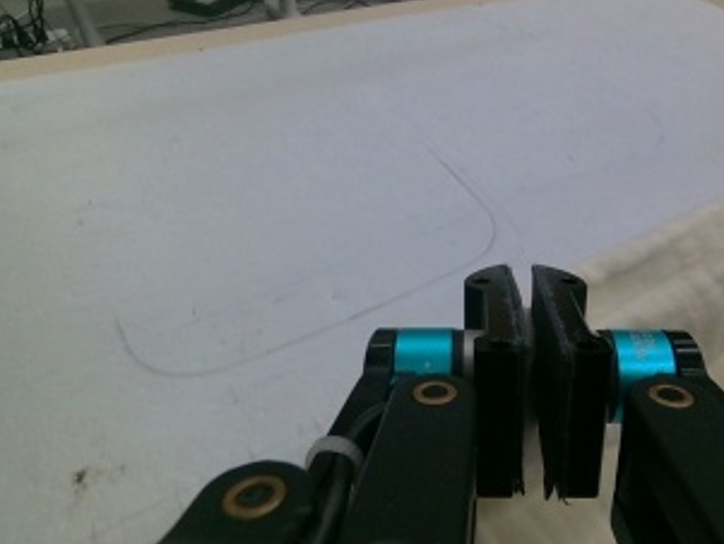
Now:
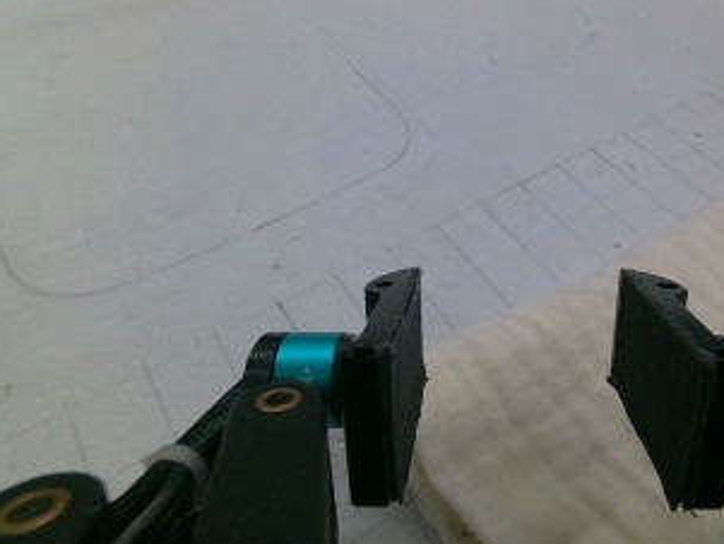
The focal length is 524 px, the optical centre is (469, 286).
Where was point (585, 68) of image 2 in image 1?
[658, 169]
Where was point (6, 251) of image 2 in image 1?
[123, 327]
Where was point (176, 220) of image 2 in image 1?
[278, 304]
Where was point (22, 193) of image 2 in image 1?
[139, 270]
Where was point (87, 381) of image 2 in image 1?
[195, 465]
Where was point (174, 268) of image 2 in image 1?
[276, 352]
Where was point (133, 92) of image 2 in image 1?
[238, 176]
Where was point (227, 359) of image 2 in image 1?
hidden
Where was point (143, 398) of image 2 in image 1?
hidden
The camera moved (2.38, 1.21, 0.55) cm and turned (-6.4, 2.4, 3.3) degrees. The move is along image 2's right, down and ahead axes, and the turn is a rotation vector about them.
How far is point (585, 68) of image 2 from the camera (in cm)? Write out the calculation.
Match in image 1: (658, 169)
Lens distortion: small
With the camera's turn undone = (658, 169) rotated by (6.4, -2.4, -3.3) degrees = (630, 97)
Shift in x = 630 - 585 = 45 px
Pixels from centre = 630 - 469 = 161 px
Depth = (focal length * move right - pixels from centre * move ahead) / shift = (524 * 2.38 - 161 * 0.55) / 45 = (1247.12 - 88.55) / 45 = 1158.57 / 45 = 25.7 cm
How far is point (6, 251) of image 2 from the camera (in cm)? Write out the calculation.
Match in image 1: (123, 327)
Lens distortion: small
With the camera's turn undone = (123, 327) rotated by (6.4, -2.4, -3.3) degrees = (94, 290)
Shift in x = 94 - 6 = 88 px
Pixels from centre = 94 - 469 = -375 px
Depth = (focal length * move right - pixels from centre * move ahead) / shift = (524 * 2.38 - (-375) * 0.55) / 88 = (1247.12 - (-206.25)) / 88 = 1453.37 / 88 = 16.5 cm
